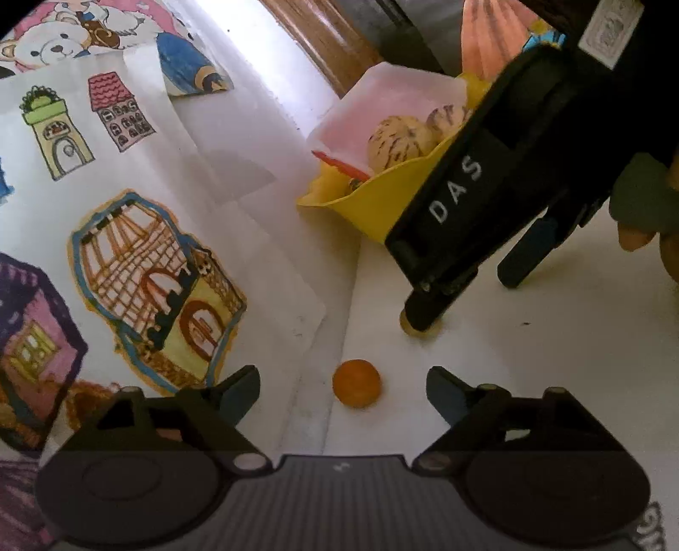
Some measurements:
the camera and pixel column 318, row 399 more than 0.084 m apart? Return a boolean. true
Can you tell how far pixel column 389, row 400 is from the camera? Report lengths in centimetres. about 18.3 cm
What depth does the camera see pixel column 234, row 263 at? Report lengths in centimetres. about 18.4 cm
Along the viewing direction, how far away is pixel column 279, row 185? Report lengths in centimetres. about 27.4 cm
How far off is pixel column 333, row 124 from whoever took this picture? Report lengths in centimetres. about 23.2 cm
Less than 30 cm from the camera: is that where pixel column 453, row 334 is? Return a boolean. true
